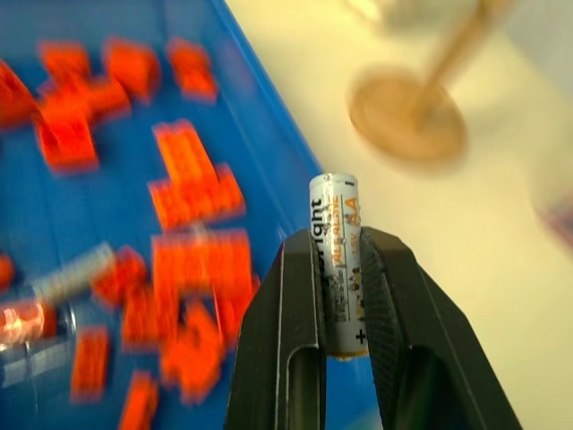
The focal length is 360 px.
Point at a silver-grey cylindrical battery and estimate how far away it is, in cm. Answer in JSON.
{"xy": [335, 206], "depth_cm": 9.4}
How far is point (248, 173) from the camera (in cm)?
26.9
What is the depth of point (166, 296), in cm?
20.4
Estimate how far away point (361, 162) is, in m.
0.32
